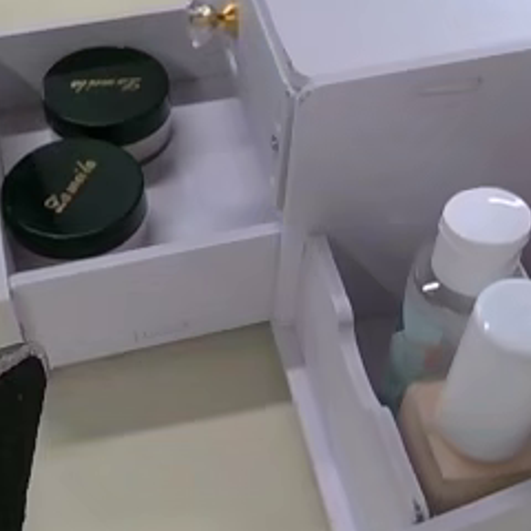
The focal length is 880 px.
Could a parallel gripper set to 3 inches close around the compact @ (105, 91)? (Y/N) Y
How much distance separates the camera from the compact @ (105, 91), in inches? 14.0
